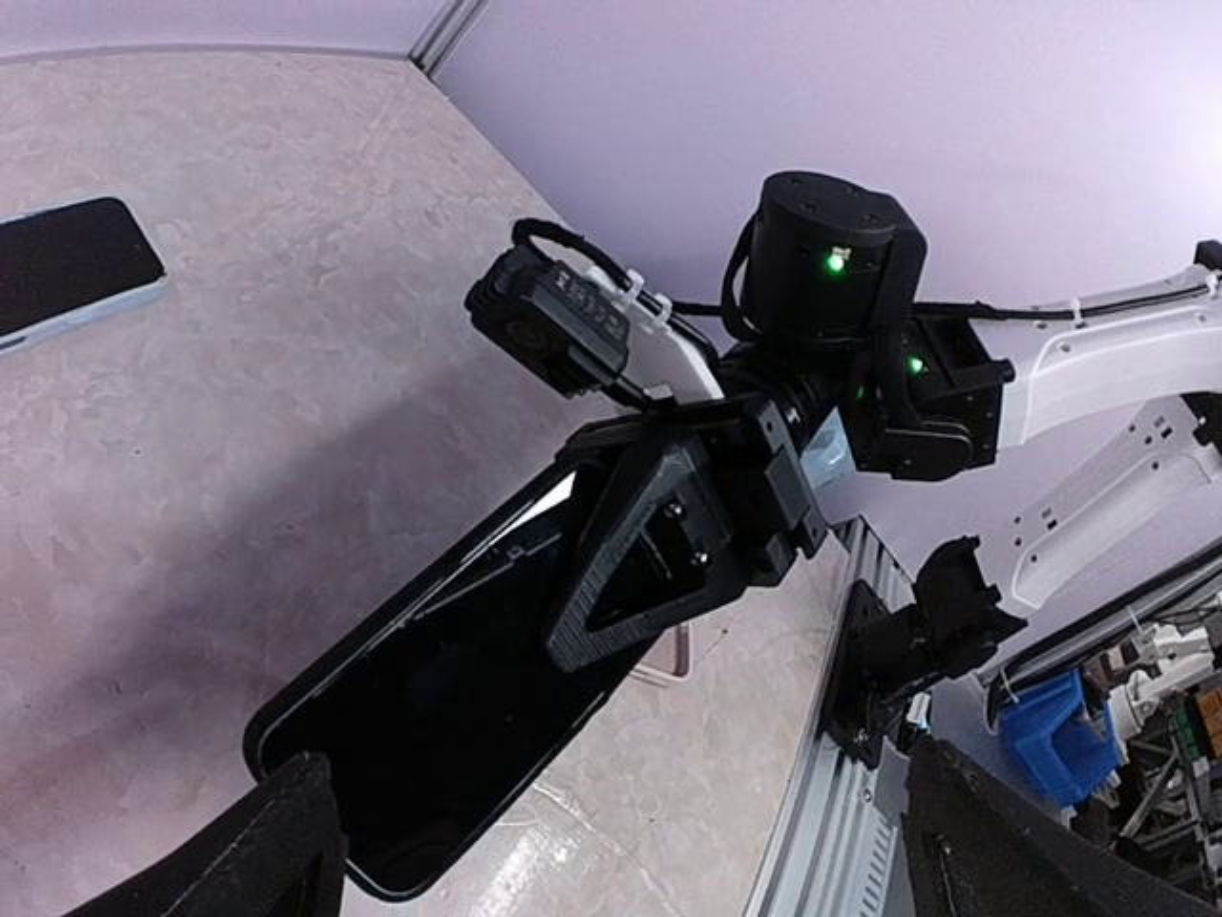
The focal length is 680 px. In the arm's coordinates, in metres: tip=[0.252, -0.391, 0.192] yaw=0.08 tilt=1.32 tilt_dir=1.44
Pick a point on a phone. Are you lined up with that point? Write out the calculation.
Phone: pixel (440, 707)
Spot straight below the gripper: (365, 865)
Error right in the picture ≈ 0.007 m
Error up in the picture ≈ 0.046 m
Picture right, in the arm's axes = (cos(yaw), sin(yaw)) = (cos(0.08), sin(0.08)) = (0.997, 0.080)
Picture up, in the arm's axes = (-sin(yaw), cos(yaw)) = (-0.080, 0.997)
Move = error right · picture right + error up · picture up = 0.007 · (0.997, 0.080) + 0.046 · (-0.080, 0.997) = (0.003, 0.046) m
Target = tip + move = (0.252, -0.391) + (0.003, 0.046) = (0.255, -0.345) m
Distance to move = √(0.003² + 0.046²) = 0.046 m
Lined up (within 0.02 m)? 0.046 ≥ 0.02, so no
